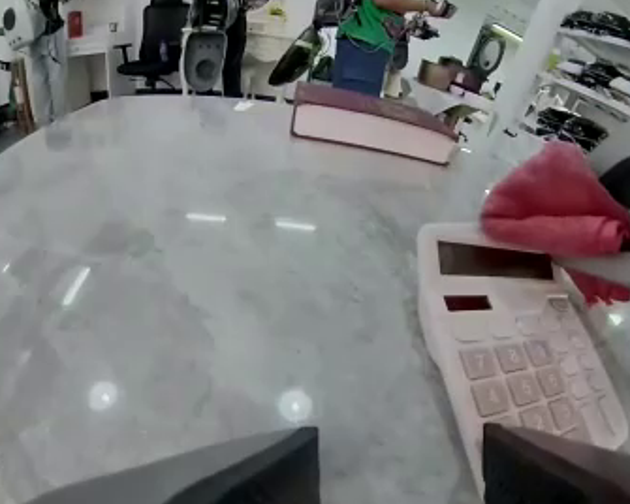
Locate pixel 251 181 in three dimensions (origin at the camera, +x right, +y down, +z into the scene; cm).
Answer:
(-5.6, -6.1, 25.5)

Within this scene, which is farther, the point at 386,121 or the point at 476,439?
the point at 386,121

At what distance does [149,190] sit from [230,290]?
0.132m

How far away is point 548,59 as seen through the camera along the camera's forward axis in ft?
5.557

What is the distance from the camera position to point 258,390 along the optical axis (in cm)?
11.6

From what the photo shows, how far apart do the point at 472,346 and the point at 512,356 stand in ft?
0.077

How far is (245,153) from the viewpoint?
300mm

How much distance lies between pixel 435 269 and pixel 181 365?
0.432ft

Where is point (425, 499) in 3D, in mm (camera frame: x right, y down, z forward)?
(37, 97, 80)

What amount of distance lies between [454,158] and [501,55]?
188.9 cm

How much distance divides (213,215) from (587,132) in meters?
2.472

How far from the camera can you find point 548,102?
1964mm

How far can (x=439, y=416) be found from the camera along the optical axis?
108 millimetres

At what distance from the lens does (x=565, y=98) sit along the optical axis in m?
1.866

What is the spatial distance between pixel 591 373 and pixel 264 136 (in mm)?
386

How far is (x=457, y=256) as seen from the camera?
0.144 metres

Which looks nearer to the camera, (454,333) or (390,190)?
(454,333)

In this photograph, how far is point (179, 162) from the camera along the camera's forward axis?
0.270 metres

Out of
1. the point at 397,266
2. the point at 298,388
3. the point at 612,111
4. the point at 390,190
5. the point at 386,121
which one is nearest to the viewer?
the point at 298,388

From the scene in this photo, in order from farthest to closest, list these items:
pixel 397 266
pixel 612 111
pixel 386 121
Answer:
pixel 612 111 > pixel 386 121 > pixel 397 266

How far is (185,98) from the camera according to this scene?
0.456 metres

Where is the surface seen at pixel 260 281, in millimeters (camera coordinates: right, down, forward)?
(-31, 16, 166)

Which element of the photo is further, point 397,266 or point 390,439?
point 397,266
